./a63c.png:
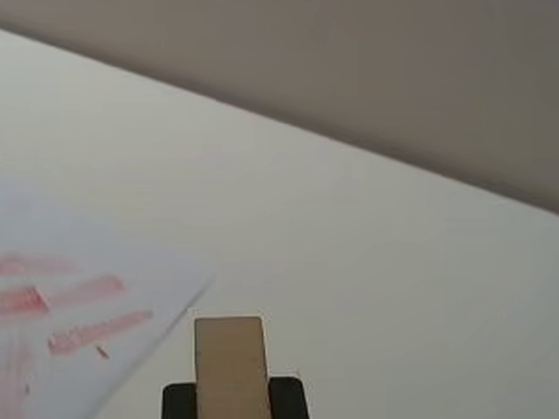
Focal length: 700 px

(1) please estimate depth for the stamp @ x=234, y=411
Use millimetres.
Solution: Around 156 millimeters
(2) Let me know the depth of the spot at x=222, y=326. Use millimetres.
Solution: Around 170 millimeters
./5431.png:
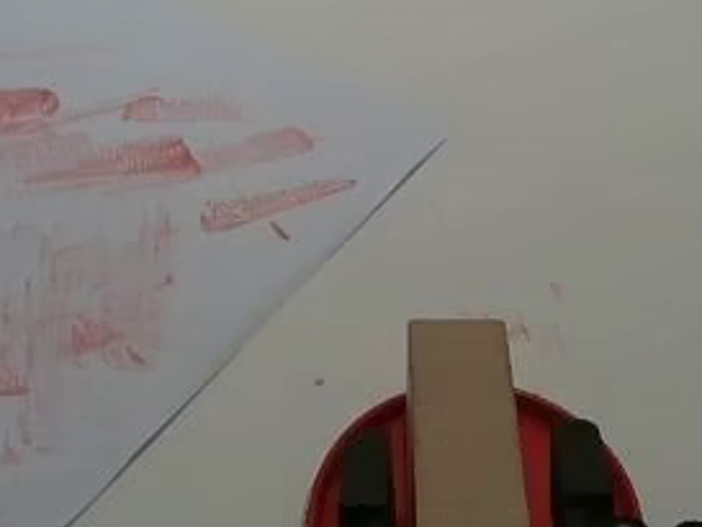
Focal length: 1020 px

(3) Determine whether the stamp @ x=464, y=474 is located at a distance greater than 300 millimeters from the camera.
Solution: No
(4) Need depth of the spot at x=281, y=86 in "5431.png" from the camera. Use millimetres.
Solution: Around 307 millimeters
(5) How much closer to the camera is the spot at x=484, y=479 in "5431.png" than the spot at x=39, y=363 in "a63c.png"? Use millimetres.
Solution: 95 millimeters
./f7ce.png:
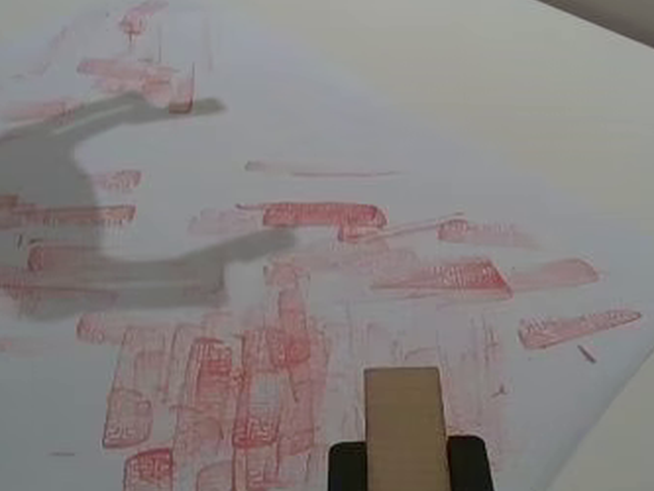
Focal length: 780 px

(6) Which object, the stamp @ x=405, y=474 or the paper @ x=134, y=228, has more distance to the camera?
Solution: The paper
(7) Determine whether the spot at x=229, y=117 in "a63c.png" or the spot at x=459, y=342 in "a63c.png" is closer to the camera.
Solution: The spot at x=459, y=342 in "a63c.png"
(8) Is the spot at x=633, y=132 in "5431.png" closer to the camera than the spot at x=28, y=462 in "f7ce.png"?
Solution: No
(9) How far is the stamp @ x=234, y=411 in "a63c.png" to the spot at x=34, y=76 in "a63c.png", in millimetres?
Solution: Around 322 millimeters
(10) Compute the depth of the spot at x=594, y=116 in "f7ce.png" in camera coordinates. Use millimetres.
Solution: Around 325 millimeters
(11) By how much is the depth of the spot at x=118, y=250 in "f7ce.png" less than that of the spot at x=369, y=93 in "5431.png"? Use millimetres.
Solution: 50 millimeters
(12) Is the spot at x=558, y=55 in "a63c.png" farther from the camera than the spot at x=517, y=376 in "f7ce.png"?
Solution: Yes
